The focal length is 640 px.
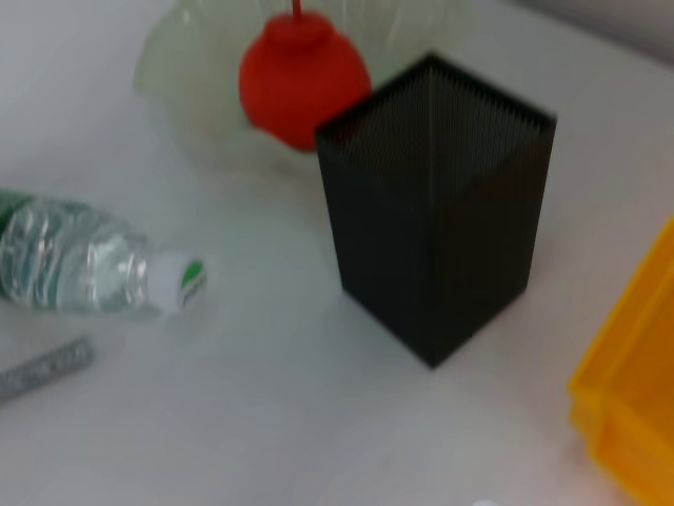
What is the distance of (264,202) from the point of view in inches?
15.83

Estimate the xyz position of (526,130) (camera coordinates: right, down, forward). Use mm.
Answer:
(75, -51, 265)

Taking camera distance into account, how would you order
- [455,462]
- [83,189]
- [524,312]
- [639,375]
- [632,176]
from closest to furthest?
[639,375]
[455,462]
[524,312]
[632,176]
[83,189]

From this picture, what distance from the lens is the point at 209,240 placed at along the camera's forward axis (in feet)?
1.272

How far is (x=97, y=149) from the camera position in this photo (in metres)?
0.459

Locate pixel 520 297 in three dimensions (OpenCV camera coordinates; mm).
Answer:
(92, 23, 334)

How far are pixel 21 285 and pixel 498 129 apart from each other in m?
0.249

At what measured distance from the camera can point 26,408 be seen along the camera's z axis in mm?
329

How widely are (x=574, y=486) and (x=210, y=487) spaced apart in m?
0.159

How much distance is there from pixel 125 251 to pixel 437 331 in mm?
164

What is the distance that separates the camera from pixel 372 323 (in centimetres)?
33.6

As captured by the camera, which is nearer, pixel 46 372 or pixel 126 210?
pixel 46 372

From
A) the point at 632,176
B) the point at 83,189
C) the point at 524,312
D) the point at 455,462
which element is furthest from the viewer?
the point at 83,189

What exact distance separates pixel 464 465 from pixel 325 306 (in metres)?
0.110

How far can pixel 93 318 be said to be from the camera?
0.361m

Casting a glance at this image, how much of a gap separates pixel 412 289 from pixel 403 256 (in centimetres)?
2.0

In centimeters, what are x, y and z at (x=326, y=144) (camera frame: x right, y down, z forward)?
(-0.7, -4.5, 26.1)

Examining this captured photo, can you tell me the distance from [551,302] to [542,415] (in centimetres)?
6.4

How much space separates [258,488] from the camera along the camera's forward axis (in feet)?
0.945

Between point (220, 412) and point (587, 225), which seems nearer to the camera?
point (220, 412)

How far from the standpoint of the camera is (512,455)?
0.284 m

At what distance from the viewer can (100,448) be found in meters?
0.310

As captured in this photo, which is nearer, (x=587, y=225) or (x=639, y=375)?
(x=639, y=375)
